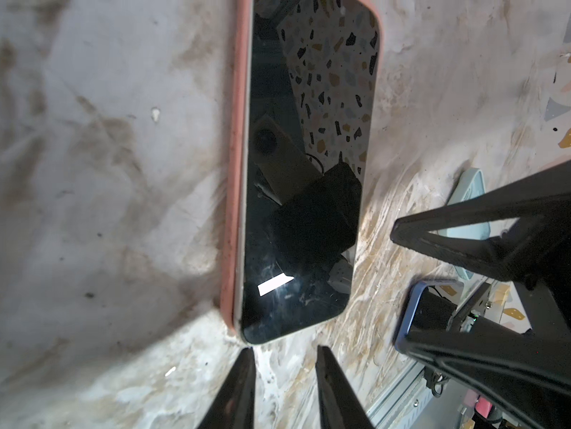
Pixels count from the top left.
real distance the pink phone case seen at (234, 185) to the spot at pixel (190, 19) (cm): 5.4
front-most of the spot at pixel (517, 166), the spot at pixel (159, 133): spot at pixel (159, 133)
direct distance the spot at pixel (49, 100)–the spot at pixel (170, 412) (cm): 12.3
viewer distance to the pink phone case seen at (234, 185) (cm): 9.6
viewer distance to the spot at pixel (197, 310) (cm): 10.7
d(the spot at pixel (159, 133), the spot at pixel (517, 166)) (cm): 49.2
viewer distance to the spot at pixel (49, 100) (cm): 6.9
